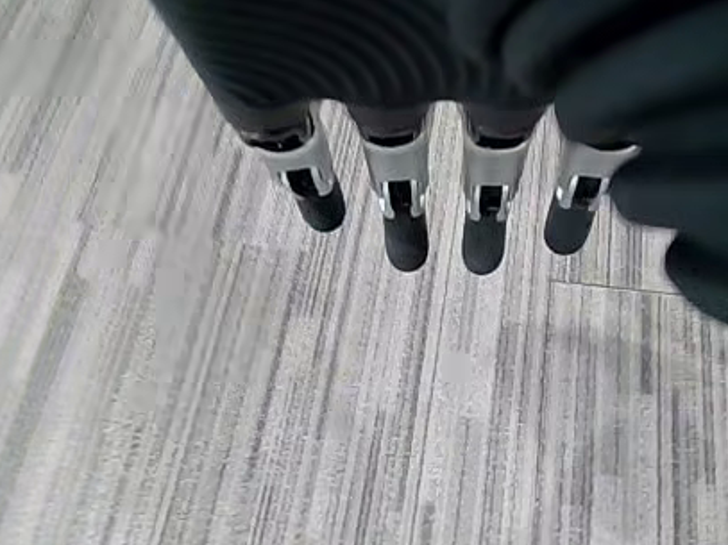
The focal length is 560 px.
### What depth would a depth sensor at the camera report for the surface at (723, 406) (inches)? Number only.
21.0

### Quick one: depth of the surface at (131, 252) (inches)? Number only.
26.5

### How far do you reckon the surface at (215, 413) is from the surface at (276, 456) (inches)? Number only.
3.1

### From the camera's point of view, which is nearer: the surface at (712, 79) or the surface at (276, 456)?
surface at (712, 79)

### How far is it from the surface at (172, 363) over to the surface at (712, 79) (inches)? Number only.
24.4

